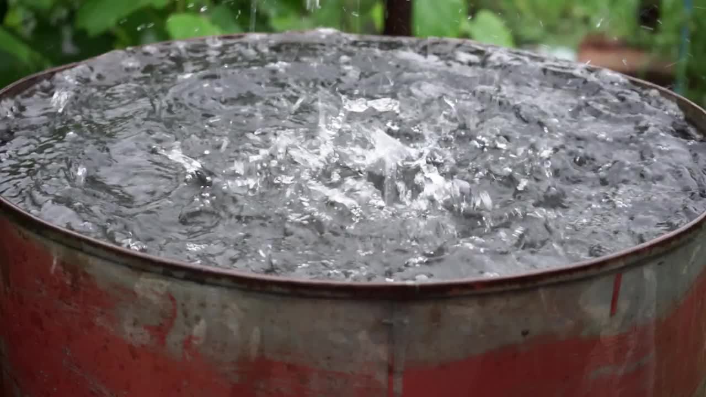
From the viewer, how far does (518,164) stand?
1.62 meters

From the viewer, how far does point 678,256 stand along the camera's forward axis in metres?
1.15

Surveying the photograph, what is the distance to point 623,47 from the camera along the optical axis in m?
5.51

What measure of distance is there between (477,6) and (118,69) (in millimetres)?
3806

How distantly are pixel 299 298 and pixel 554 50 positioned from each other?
4615 millimetres

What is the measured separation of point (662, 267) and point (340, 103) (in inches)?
40.4

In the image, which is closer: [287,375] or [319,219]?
[287,375]

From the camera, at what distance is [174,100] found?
6.32 ft

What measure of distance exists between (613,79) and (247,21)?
4.59 feet

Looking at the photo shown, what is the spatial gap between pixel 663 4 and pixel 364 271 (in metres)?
4.10

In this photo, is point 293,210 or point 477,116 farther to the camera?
point 477,116

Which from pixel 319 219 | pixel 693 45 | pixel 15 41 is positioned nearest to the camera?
pixel 319 219

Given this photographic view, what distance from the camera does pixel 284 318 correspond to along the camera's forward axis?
1004mm

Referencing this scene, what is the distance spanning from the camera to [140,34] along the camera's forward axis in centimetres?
286

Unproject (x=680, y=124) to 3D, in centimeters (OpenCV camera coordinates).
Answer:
(78, -18, 181)

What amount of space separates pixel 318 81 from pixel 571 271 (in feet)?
4.02

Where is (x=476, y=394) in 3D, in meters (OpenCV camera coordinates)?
(0.17, 0.27, 1.05)

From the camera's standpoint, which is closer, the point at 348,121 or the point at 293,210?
the point at 293,210

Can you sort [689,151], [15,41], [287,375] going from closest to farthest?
[287,375], [689,151], [15,41]

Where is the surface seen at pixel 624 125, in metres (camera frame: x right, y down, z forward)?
(0.66, -0.18, 1.83)

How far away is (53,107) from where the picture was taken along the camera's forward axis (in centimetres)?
183

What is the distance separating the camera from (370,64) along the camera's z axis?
2217mm

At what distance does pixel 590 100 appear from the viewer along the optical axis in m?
2.00
